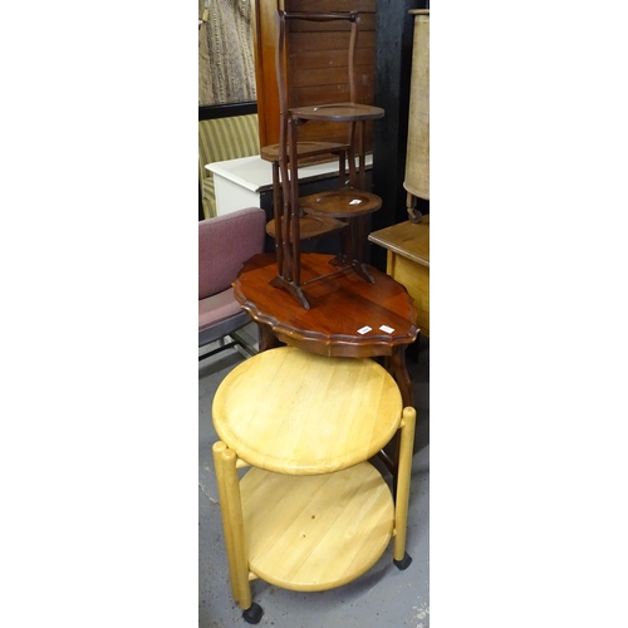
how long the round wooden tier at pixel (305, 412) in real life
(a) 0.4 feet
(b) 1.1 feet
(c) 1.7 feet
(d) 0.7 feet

c

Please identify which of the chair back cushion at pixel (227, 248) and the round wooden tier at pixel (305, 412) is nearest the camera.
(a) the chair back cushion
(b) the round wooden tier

b

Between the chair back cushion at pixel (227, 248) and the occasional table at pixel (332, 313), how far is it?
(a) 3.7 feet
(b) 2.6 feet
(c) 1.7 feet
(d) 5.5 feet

b

